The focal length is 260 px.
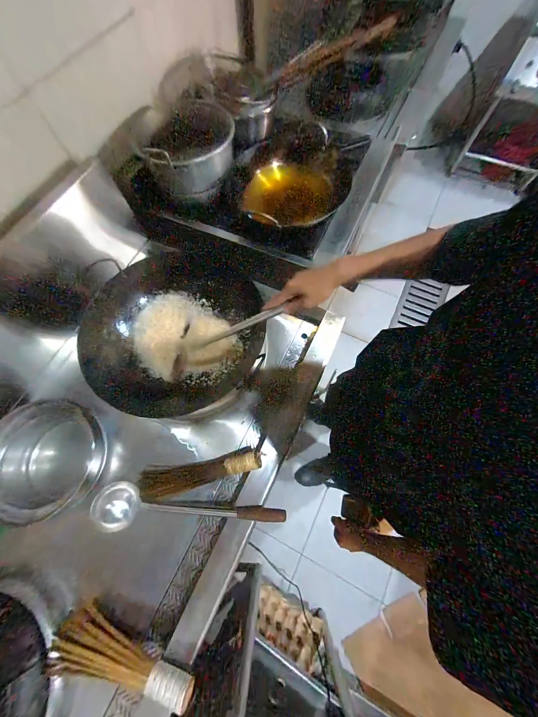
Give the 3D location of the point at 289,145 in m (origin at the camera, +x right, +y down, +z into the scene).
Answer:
(0.071, -0.754, 0.917)

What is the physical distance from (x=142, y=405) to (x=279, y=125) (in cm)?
106.7

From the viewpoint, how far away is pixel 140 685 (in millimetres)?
514

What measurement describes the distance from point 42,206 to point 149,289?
0.427m

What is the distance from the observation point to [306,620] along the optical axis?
1061 millimetres

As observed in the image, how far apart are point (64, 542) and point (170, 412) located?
0.430 meters

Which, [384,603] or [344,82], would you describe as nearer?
[344,82]

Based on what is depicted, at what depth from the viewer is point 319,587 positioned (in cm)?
122.7

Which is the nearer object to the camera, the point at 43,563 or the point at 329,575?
the point at 43,563

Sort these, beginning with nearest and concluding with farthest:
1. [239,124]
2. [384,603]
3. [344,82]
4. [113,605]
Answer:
[113,605]
[239,124]
[344,82]
[384,603]

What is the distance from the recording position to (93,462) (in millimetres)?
768

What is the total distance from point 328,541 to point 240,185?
163.1 cm

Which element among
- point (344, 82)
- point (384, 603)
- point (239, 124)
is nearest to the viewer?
point (239, 124)

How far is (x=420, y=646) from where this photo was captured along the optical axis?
3.920ft

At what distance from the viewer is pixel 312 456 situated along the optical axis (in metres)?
1.454

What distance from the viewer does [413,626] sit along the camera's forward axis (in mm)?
1239

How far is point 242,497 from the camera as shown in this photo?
649mm

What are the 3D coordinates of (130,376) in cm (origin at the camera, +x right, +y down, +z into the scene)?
(-37.1, 5.0, 69.4)

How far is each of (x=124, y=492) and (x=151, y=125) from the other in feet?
3.449

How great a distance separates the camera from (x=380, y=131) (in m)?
1.516

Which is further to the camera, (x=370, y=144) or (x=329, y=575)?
(x=329, y=575)

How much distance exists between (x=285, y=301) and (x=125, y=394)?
1.559ft

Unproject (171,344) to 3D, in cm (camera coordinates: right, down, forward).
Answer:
(-29.3, -4.0, 77.6)
